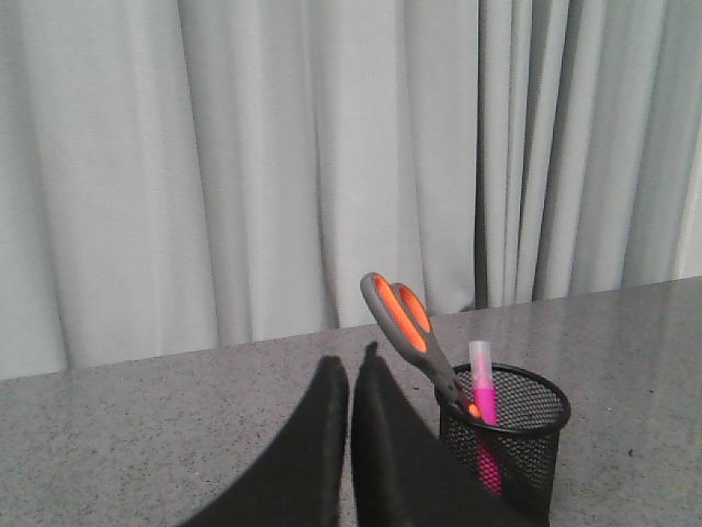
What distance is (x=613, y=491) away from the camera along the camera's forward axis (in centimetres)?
42.2

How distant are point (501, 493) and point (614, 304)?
535 millimetres

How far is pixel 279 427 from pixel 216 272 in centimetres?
21.3

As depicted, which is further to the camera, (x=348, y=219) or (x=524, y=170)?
(x=524, y=170)

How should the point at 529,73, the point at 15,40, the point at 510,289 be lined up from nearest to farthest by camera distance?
the point at 15,40 < the point at 529,73 < the point at 510,289

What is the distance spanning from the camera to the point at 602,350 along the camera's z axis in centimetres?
65.3

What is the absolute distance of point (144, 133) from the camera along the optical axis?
0.535 m

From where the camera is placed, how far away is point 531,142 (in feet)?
2.521

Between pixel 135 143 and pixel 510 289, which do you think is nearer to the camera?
pixel 135 143

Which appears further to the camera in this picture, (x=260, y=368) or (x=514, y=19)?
(x=514, y=19)

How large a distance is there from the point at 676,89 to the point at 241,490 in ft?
3.090

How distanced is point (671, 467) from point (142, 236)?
53.2 centimetres

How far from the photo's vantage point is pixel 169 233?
56.3cm

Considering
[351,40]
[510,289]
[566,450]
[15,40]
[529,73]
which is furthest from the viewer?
[510,289]

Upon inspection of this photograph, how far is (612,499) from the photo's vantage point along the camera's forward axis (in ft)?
1.354

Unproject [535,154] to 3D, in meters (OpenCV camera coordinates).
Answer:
(0.261, -0.124, 0.769)

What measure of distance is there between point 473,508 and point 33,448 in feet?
1.628

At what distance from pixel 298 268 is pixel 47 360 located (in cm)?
28.0

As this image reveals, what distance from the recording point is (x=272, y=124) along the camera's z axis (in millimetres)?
582

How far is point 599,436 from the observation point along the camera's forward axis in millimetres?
489

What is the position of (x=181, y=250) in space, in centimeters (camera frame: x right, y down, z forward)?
(-18.1, 1.0, 57.7)

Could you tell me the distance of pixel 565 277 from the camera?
845 mm

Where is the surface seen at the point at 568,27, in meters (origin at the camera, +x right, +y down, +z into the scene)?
(0.299, -0.294, 0.751)
